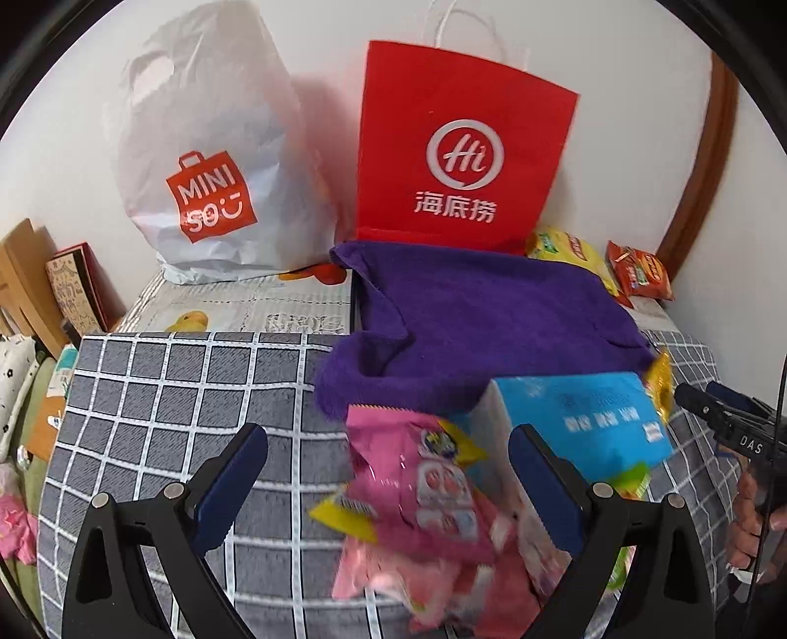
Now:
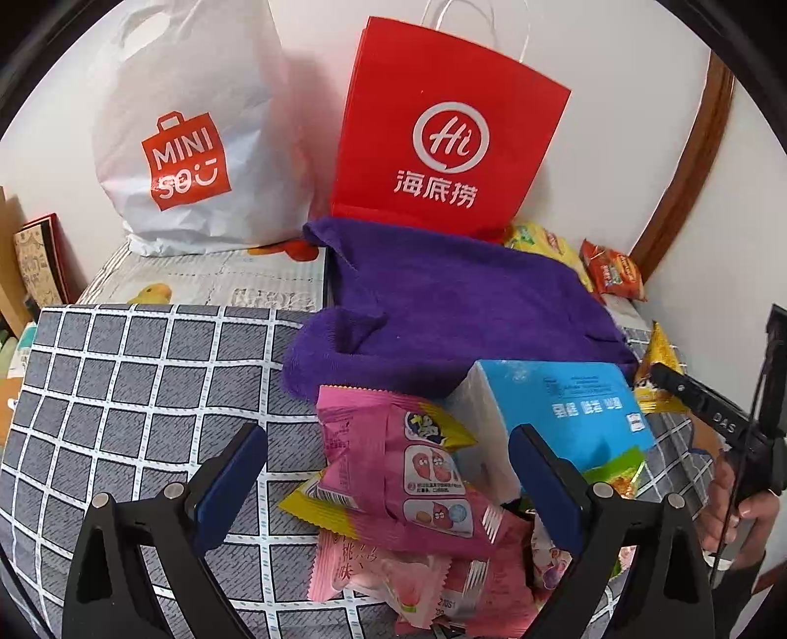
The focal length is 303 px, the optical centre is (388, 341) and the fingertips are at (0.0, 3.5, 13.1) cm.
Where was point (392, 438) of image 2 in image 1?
[407, 455]
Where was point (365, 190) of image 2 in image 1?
[387, 213]
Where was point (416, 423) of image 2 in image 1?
[432, 440]
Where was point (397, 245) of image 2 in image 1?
[420, 265]
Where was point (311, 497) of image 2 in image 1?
[338, 506]
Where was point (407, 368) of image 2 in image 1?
[430, 387]
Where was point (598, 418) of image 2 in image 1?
[613, 429]
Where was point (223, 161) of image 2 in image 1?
[247, 195]
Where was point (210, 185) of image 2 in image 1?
[237, 217]
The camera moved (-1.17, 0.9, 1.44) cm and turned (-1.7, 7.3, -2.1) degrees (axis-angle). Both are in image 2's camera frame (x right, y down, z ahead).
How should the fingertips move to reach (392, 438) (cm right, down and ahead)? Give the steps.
Match in image 1: (407, 455)
Lens distortion: small
Corrected for the turn = (407, 455) rotated by (1.7, -7.3, 2.1) degrees = (364, 445)
Disparity in x = 364 - 392 = -28 px
Pixels from centre = 364 - 388 = -24 px
Depth = (focal length · move right - pixels from centre · move ahead) / disparity = (303 · (-1.17) - (-24) · 1.44) / (-28) = (-354.51 - (-34.56)) / (-28) = -319.95 / (-28) = 11.4 cm
Right of the camera ≈ 0.2 cm
Down from the camera ≈ 3.8 cm
Offset = (right, down, depth) - fingertips = (0.2, 3.8, 11.4) - (0.0, 3.5, 13.1) = (0.2, 0.3, -1.7) cm
Would the fingertips close on that exact spot? yes
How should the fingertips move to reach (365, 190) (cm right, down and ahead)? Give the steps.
Match in image 1: (387, 213)
Lens distortion: too large to triangulate
Depth by eye ≈ 30.5 cm
Right of the camera ≈ -2.5 cm
Down from the camera ≈ -16.7 cm
Offset = (right, down, depth) - fingertips = (-2.5, -16.7, 30.5) - (0.0, 3.5, 13.1) = (-2.5, -20.2, 17.4) cm
Would the fingertips close on that exact spot? no
